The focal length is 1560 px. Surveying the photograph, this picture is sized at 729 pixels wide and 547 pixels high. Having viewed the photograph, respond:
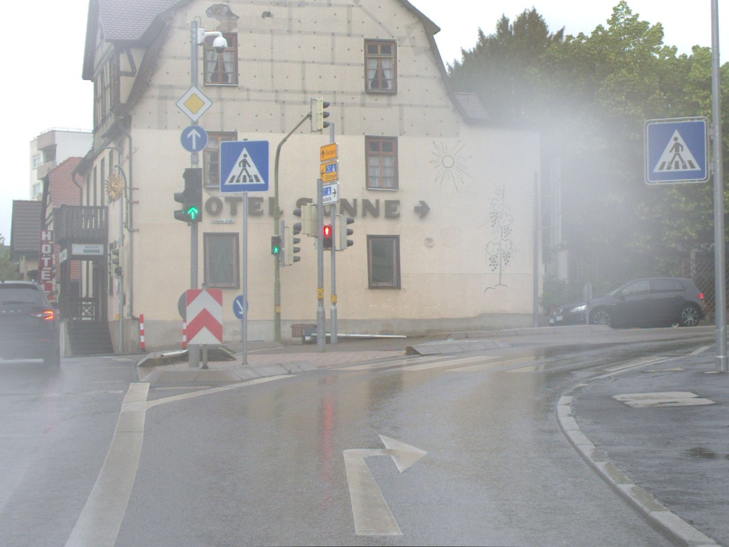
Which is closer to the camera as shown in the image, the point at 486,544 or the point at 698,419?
the point at 486,544

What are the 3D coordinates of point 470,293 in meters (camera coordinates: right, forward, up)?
(3.31, 48.65, -0.61)

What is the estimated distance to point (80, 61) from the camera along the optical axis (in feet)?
74.5

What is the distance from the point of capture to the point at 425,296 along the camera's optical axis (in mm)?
48245

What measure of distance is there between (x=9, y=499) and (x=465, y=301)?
39171 millimetres

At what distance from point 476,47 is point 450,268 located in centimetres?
1793

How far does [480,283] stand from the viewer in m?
48.8

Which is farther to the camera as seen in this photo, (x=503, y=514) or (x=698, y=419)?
(x=698, y=419)

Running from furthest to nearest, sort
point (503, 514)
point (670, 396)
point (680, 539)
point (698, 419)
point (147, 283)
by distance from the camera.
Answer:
point (147, 283)
point (670, 396)
point (698, 419)
point (503, 514)
point (680, 539)

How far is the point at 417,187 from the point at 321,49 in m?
5.14

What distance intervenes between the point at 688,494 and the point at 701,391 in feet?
22.9

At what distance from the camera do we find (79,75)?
2236 cm

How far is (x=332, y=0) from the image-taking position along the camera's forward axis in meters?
47.9

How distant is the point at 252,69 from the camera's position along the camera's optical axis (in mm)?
47216

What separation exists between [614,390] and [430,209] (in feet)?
101

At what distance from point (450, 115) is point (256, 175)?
88.4ft

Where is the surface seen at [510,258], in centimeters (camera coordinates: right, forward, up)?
(458, 4907, 46)

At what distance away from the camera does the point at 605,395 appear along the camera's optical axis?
55.2 feet

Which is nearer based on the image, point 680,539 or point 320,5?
point 680,539

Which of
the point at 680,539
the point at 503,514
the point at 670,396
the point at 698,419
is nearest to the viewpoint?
the point at 680,539

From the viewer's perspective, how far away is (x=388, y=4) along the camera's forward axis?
4844 cm

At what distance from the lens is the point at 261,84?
47.3 m

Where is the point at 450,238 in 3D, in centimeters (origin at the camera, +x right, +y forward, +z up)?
(270, 4863, 109)
